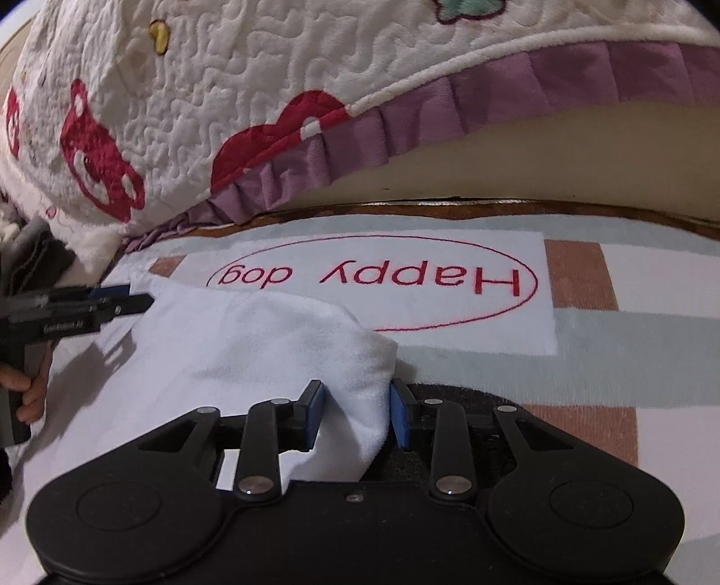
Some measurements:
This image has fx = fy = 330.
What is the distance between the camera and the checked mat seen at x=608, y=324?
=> about 15.0 centimeters
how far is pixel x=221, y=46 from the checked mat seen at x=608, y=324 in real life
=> about 35.6 centimeters
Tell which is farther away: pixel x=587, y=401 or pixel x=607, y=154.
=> pixel x=607, y=154
